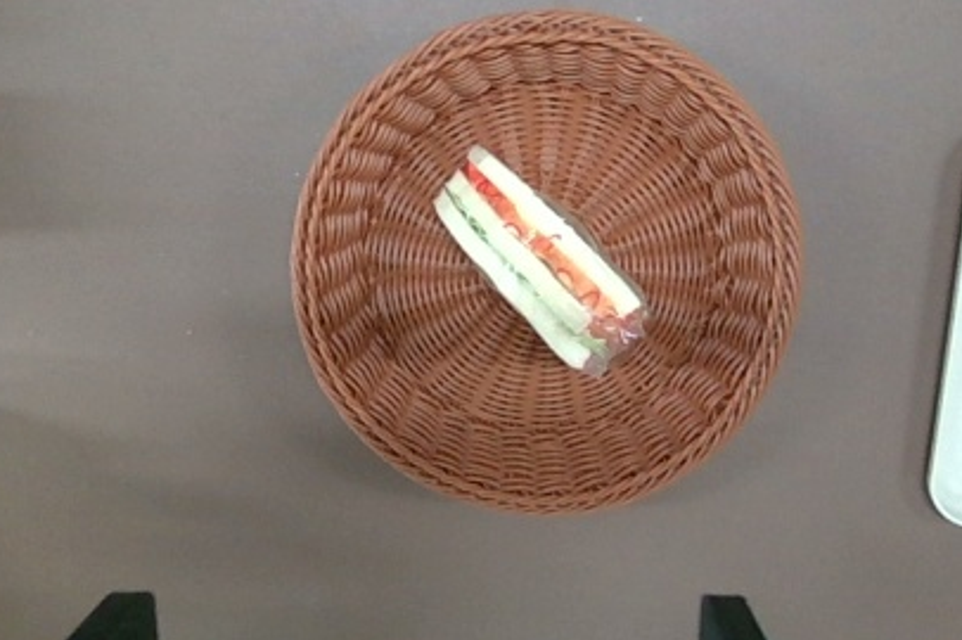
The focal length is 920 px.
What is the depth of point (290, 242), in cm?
58.1
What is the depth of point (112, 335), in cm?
59.4
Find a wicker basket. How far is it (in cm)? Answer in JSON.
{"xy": [605, 117], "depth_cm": 55.1}
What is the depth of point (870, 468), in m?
0.610
